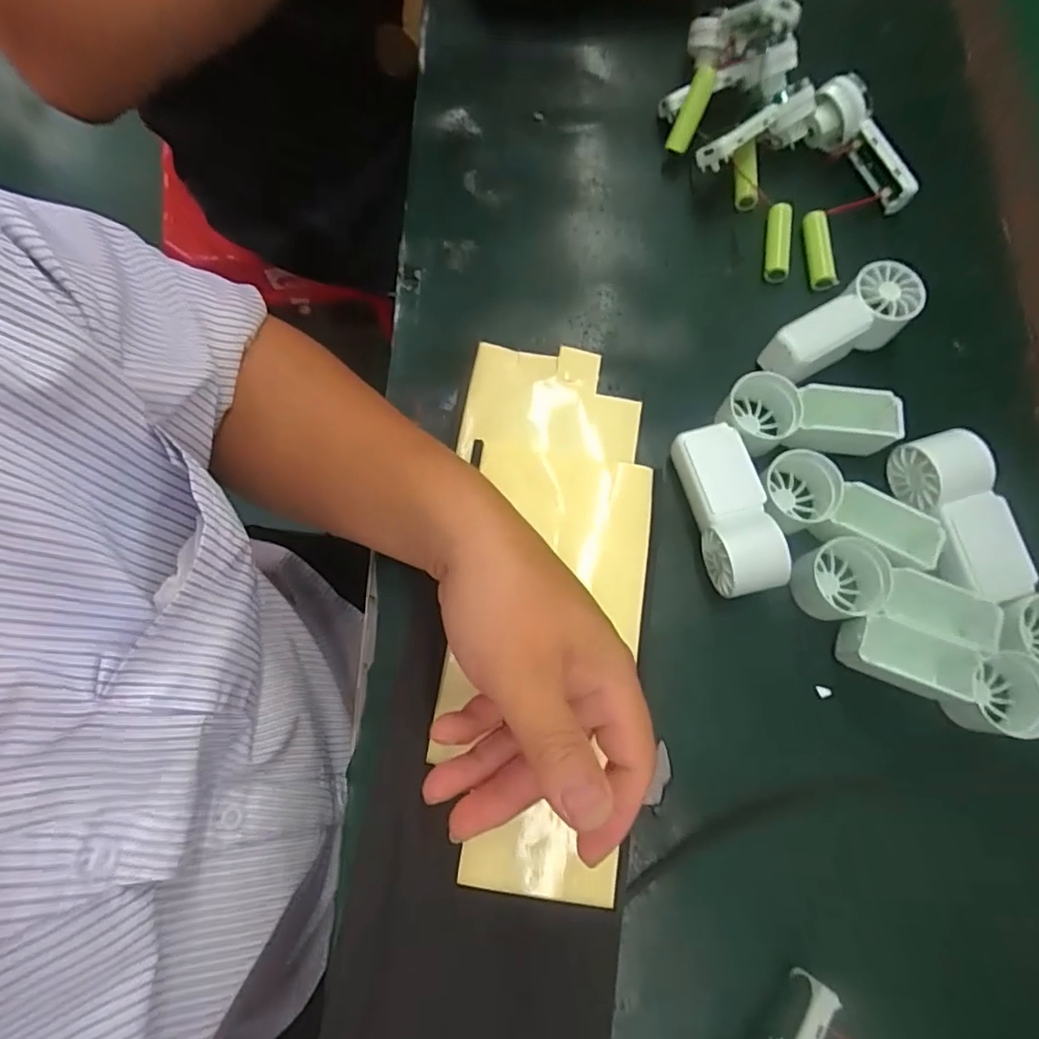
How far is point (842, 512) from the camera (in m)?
0.301
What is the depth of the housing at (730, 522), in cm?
32.2
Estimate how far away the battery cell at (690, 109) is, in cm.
38.5
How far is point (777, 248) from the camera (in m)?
0.371
